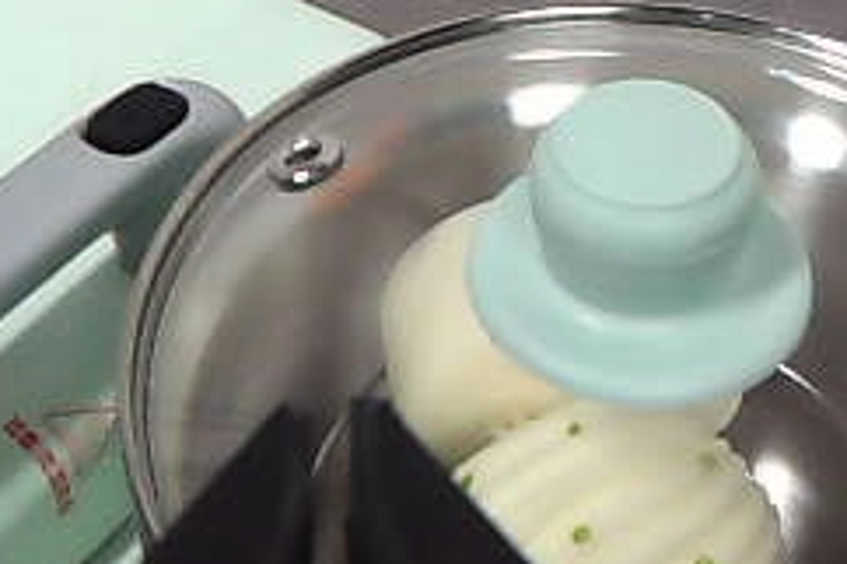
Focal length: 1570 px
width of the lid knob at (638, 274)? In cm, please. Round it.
4 centimeters, roughly.

